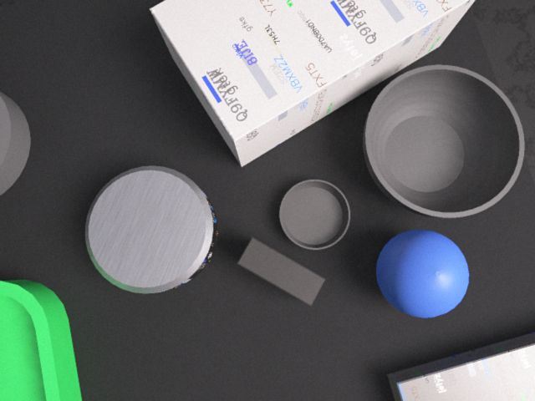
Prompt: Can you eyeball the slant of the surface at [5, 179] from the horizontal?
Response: 90°

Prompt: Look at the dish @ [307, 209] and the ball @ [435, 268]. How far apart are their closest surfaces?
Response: 27mm

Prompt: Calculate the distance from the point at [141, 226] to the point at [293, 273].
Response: 104mm

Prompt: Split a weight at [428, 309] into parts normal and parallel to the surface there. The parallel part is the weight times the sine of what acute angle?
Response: 52°

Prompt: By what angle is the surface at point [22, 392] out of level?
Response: 0°

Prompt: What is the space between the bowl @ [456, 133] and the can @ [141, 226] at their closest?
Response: 110mm

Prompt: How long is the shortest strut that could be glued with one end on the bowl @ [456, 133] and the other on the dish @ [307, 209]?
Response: 23mm

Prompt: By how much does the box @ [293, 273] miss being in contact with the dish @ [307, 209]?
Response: 12mm

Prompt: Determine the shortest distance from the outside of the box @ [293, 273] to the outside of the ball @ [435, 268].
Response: 35mm

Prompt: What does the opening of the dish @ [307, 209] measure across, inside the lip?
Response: 48mm

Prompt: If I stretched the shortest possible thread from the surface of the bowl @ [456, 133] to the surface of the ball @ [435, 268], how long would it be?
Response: 9mm

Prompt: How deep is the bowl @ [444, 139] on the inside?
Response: 36mm

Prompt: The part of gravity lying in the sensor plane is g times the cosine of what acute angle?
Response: 81°

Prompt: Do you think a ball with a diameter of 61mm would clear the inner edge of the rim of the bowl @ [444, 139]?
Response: yes

